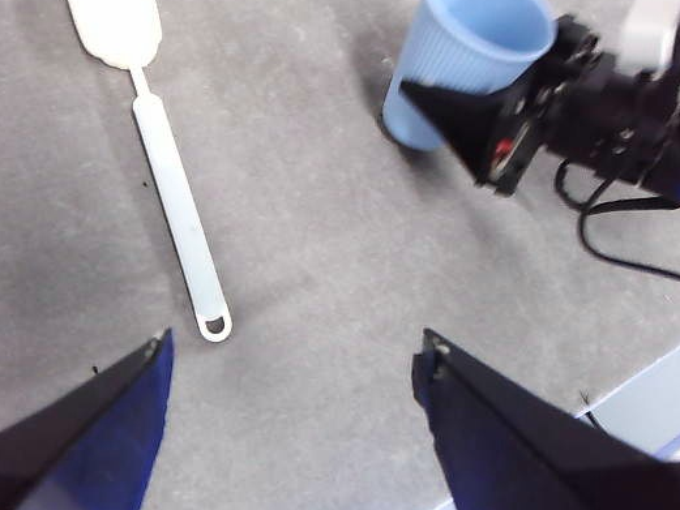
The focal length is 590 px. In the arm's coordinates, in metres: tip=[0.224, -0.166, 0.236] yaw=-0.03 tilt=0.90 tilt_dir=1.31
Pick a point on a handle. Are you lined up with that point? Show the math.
Handle: at (213, 316)
Going straight down, the gripper lands at: (187, 488)
Offset right in the image ≈ 0.007 m
Offset up in the image ≈ 0.092 m
Image right, in the arm's axes = (cos(yaw), sin(yaw)) = (cos(-0.03), sin(-0.03)) = (1.000, -0.030)
Image up, in the arm's axes = (-sin(yaw), cos(yaw)) = (0.030, 1.000)
Move = offset right × image right + offset up × image up = 0.007 × (1.000, -0.030) + 0.092 × (0.030, 1.000) = (0.010, 0.092) m
New position = tip + move = (0.224, -0.166) + (0.010, 0.092) = (0.234, -0.074) m
Length of the move = √(0.010² + 0.092²) = 0.093 m
Lined up (within 0.02 m)? 0.093 ≥ 0.02, so no
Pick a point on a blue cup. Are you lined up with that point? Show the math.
Blue cup: at (483, 25)
Going straight down, the gripper lands at: (187, 488)
Offset right in the image ≈ 0.170 m
Offset up in the image ≈ 0.290 m
Image right, in the arm's axes = (cos(yaw), sin(yaw)) = (cos(-0.03), sin(-0.03)) = (1.000, -0.030)
Image up, in the arm's axes = (-sin(yaw), cos(yaw)) = (0.030, 1.000)
Move = offset right × image right + offset up × image up = 0.170 × (1.000, -0.030) + 0.290 × (0.030, 1.000) = (0.179, 0.285) m
New position = tip + move = (0.224, -0.166) + (0.179, 0.285) = (0.403, 0.119) m
Length of the move = √(0.179² + 0.285²) = 0.337 m
Lined up (within 0.02 m)? 0.337 ≥ 0.02, so no
